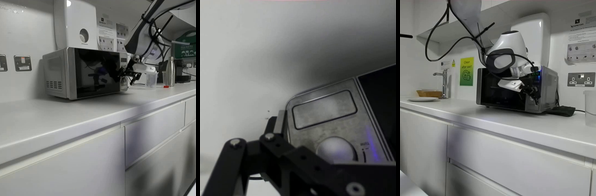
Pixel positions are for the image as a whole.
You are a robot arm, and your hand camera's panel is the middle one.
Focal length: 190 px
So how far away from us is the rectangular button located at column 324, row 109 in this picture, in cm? The range from the camera to the rectangular button located at column 324, row 109 is 18.3 cm.
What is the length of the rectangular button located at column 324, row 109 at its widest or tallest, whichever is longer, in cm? The object referred to as the rectangular button located at column 324, row 109 is roughly 5.9 cm long.
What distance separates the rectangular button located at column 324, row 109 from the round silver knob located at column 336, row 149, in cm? Straight-line distance, the rectangular button located at column 324, row 109 to the round silver knob located at column 336, row 149: 4.5 cm.
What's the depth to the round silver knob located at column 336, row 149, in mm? The round silver knob located at column 336, row 149 has a depth from the camera of 149 mm.
